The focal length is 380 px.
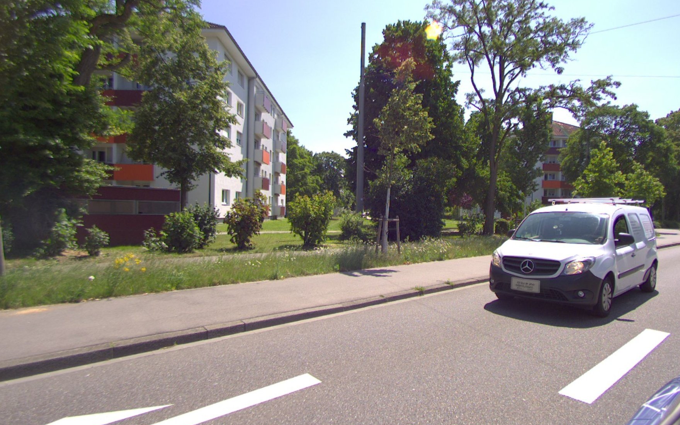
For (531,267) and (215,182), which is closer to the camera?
(531,267)

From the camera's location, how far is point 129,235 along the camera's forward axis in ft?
48.7

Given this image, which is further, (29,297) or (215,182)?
(215,182)

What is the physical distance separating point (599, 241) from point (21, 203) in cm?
1375

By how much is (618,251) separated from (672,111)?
236 ft

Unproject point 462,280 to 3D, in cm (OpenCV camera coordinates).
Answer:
(272, 144, 845)

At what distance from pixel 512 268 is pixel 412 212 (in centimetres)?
1154

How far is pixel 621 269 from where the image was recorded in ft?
19.7

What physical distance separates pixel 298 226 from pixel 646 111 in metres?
42.8

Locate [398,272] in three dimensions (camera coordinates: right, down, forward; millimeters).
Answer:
(1431, 1395, 9280)

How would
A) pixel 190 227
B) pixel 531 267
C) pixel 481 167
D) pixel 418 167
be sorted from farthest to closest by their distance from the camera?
1. pixel 481 167
2. pixel 418 167
3. pixel 190 227
4. pixel 531 267

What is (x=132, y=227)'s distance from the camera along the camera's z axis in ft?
48.9

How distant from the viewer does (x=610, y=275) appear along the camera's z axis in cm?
599

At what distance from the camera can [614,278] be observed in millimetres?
5963

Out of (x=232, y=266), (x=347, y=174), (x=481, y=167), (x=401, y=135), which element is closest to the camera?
(x=232, y=266)

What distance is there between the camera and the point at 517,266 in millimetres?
6388

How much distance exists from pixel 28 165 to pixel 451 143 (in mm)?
21298

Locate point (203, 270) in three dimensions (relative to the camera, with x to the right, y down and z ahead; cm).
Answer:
(-265, 108, 749)

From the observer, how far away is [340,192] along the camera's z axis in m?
79.8

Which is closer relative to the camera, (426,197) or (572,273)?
(572,273)

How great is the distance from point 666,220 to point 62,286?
67.3 meters

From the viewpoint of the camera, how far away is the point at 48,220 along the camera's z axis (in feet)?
36.4

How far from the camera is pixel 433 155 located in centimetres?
2120
